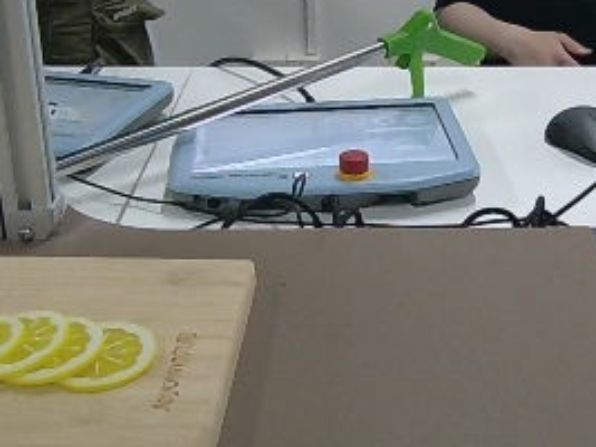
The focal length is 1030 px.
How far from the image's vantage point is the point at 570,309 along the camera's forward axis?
613 millimetres

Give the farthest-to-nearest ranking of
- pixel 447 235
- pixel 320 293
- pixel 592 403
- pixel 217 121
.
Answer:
pixel 217 121 → pixel 447 235 → pixel 320 293 → pixel 592 403

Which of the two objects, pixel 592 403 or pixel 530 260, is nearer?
pixel 592 403

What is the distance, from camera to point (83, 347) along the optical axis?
54.5 cm

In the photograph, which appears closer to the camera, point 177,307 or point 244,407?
point 244,407

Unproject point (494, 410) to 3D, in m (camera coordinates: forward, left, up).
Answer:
(0.529, -0.101, -0.096)

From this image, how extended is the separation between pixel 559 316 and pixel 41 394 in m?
0.29

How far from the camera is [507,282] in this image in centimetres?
64.6

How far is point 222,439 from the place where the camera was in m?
0.52

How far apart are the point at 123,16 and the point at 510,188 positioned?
91.5 cm

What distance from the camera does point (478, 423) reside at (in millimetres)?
520

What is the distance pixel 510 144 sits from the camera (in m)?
1.12

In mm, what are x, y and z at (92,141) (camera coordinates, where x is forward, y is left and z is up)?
(1071, 207, 83)

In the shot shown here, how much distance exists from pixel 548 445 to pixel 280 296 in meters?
0.20

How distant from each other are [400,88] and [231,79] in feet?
0.75

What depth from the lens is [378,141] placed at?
1.06 m

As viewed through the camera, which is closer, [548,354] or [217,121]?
[548,354]

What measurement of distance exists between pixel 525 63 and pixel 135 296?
3.944ft

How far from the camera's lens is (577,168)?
1.05 m

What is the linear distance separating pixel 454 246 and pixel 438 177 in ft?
0.96

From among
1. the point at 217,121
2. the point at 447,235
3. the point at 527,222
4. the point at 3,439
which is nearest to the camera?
the point at 3,439

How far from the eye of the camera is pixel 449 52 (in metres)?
1.21

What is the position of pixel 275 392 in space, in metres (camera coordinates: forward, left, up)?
(0.551, 0.011, -0.088)
